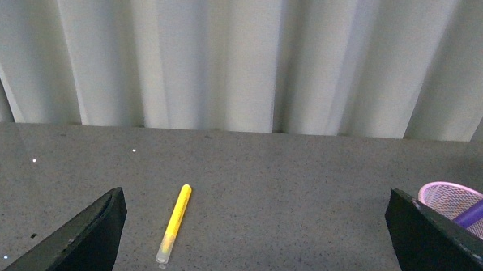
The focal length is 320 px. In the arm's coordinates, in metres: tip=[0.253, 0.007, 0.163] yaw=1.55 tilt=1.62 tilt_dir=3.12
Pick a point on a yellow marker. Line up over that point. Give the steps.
Yellow marker: at (164, 250)
Spot straight below the gripper: below the image
Gap right in the image ≈ -0.073 m
Gap up in the image ≈ 0.210 m
Image right, in the arm's axes = (cos(yaw), sin(yaw)) = (cos(1.55), sin(1.55)) = (0.021, 1.000)
Image up, in the arm's axes = (-sin(yaw), cos(yaw)) = (-1.000, 0.021)
Move = gap right × image right + gap up × image up = -0.073 × (0.021, 1.000) + 0.210 × (-1.000, 0.021) = (-0.212, -0.069) m
Target = tip + move = (0.253, 0.007) + (-0.212, -0.069) = (0.041, -0.062) m
Length of the move = √((-0.212)² + (-0.069)²) = 0.223 m
Lined up already (within 0.02 m)? 0.223 ≥ 0.02, so no
